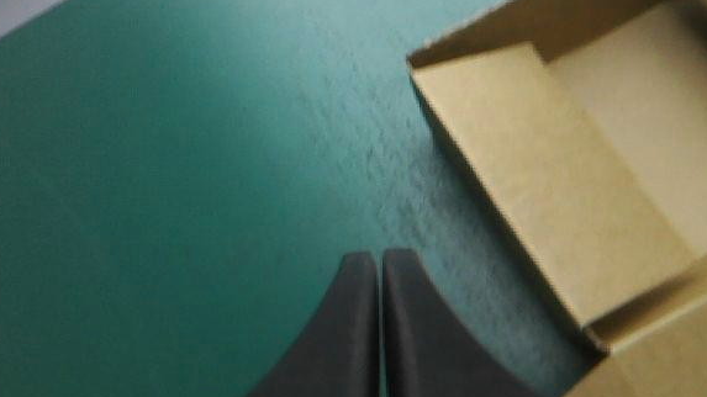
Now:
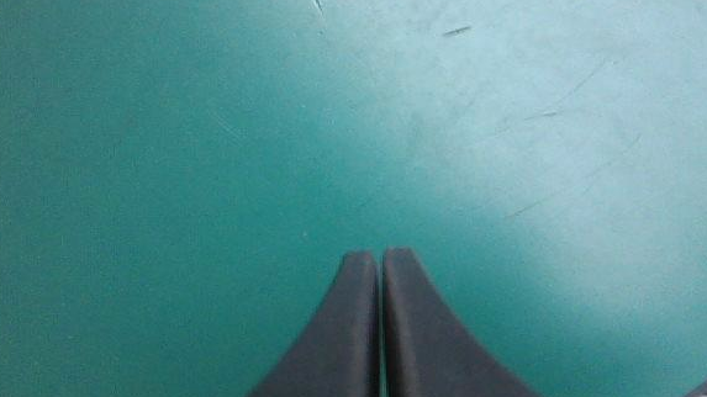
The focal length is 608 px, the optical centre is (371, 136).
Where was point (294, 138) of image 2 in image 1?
out of view
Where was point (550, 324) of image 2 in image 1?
out of view
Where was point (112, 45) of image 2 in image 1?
out of view
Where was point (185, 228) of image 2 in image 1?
out of view
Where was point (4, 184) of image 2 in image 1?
out of view
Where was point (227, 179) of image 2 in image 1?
out of view
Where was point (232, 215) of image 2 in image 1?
out of view
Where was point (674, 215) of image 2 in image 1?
out of view
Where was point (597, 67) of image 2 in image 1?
out of view
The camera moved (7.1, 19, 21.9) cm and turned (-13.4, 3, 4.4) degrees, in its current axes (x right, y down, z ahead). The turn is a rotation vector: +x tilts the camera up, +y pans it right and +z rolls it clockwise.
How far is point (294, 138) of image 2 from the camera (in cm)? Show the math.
Same point in image 1: out of view, so can't triangulate
Depth ≈ 20.9 cm
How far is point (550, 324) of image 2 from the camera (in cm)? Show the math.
Same point in image 1: out of view, so can't triangulate
Depth ≈ 18.8 cm
